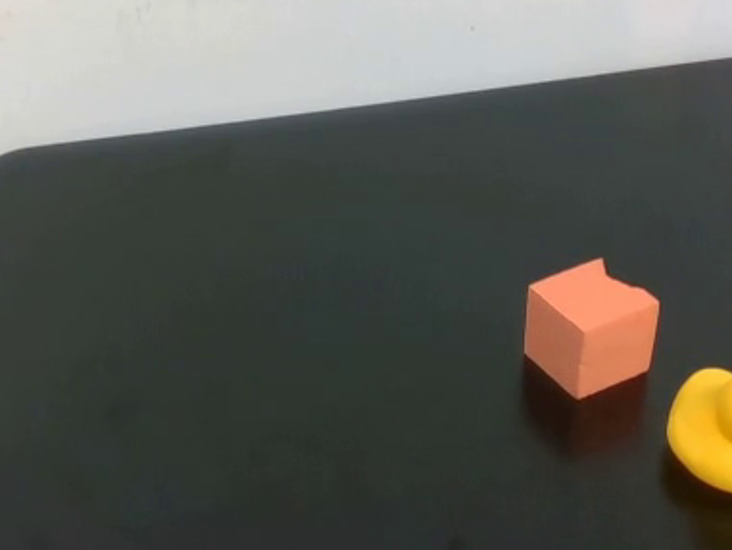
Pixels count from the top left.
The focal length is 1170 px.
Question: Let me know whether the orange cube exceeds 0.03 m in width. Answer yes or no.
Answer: Yes

